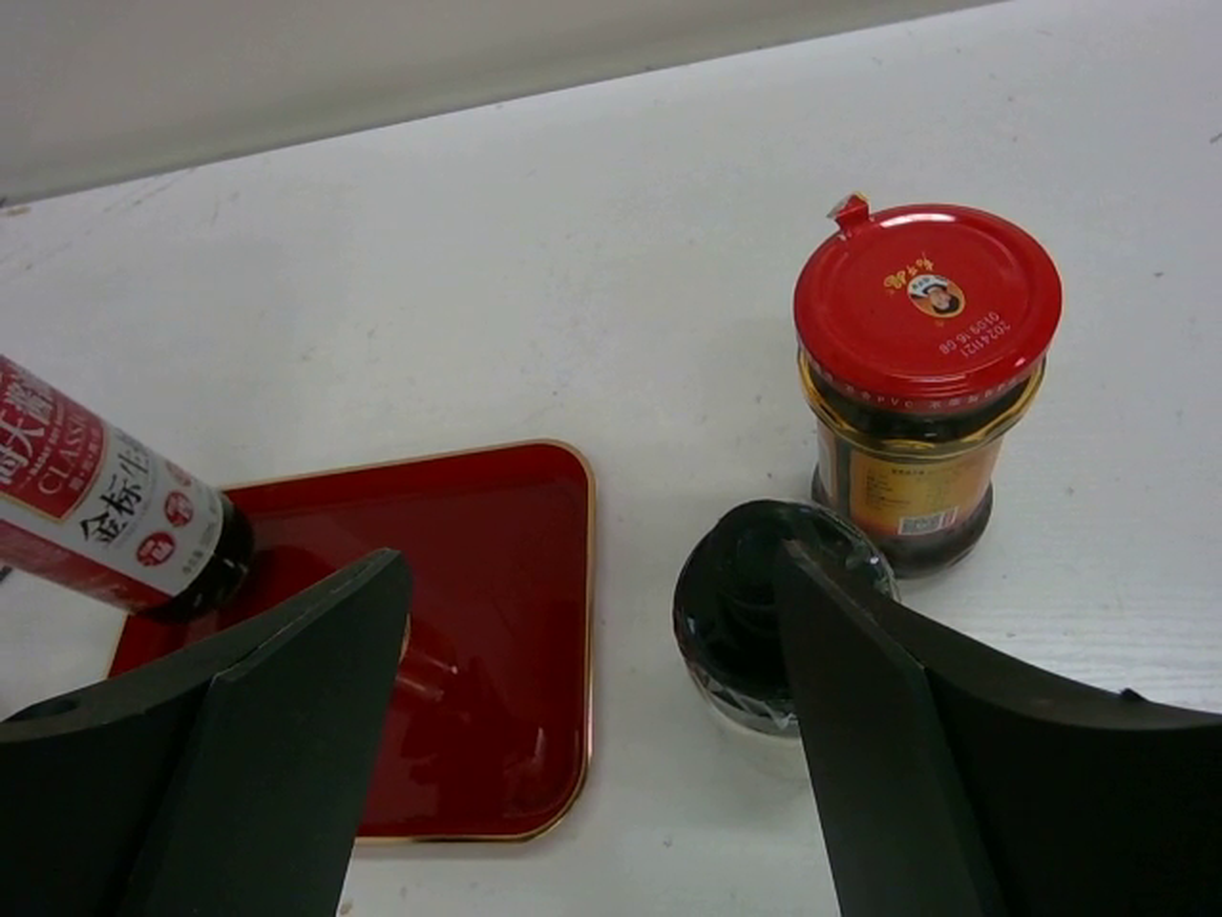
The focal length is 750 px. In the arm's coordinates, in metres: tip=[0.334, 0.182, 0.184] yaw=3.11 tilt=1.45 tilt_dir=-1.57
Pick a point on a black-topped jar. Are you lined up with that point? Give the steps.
Black-topped jar: pixel (728, 625)
Going straight down, the gripper lands at: (725, 742)
Offset right in the picture ~ 0.020 m
Offset up in the picture ~ 0.002 m
Picture right, in the arm's axes = (cos(yaw), sin(yaw)) = (cos(3.11), sin(3.11)) = (-1.000, 0.032)
Picture up, in the arm's axes = (-sin(yaw), cos(yaw)) = (-0.032, -1.000)
Move = offset right * picture right + offset up * picture up = 0.020 * (-1.000, 0.032) + 0.002 * (-0.032, -1.000) = (-0.020, -0.001) m
Target = tip + move = (0.334, 0.182) + (-0.020, -0.001) = (0.314, 0.181) m
Length of the move = sqrt((-0.020)**2 + (-0.001)**2) = 0.02002 m
Lined up (within 0.02 m)? 0.02002 >= 0.02, so no
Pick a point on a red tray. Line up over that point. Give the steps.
Red tray: pixel (485, 740)
Going straight down, the gripper lands at: (725, 742)
Offset right in the picture ~ -0.096 m
Offset up in the picture ~ 0.007 m
Picture right, in the arm's axes = (cos(yaw), sin(yaw)) = (cos(3.11), sin(3.11)) = (-1.000, 0.032)
Picture up, in the arm's axes = (-sin(yaw), cos(yaw)) = (-0.032, -1.000)
Move = offset right * picture right + offset up * picture up = -0.096 * (-1.000, 0.032) + 0.007 * (-0.032, -1.000) = (0.096, -0.010) m
Target = tip + move = (0.334, 0.182) + (0.096, -0.010) = (0.430, 0.172) m
Length of the move = sqrt(0.096**2 + (-0.010)**2) = 0.097 m
Lined up before moving (within 0.02 m)? 0.097 >= 0.02, so no
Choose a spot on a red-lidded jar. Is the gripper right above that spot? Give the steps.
Red-lidded jar: pixel (927, 306)
Going straight down, the gripper lands at: (725, 742)
Offset right in the picture ~ 0.082 m
Offset up in the picture ~ 0.073 m
Picture right, in the arm's axes = (cos(yaw), sin(yaw)) = (cos(3.11), sin(3.11)) = (-1.000, 0.032)
Picture up, in the arm's axes = (-sin(yaw), cos(yaw)) = (-0.032, -1.000)
Move = offset right * picture right + offset up * picture up = 0.082 * (-1.000, 0.032) + 0.073 * (-0.032, -1.000) = (-0.084, -0.070) m
Target = tip + move = (0.334, 0.182) + (-0.084, -0.070) = (0.250, 0.112) m
Length of the move = sqrt((-0.084)**2 + (-0.070)**2) = 0.109 m
Lined up (within 0.02 m)? 0.109 >= 0.02, so no
